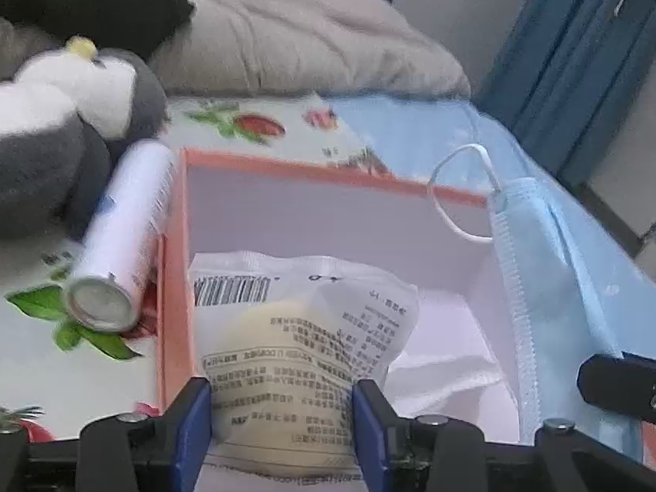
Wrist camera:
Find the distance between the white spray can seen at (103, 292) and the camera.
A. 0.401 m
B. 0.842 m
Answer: A
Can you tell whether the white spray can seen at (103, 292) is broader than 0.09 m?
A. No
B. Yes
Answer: A
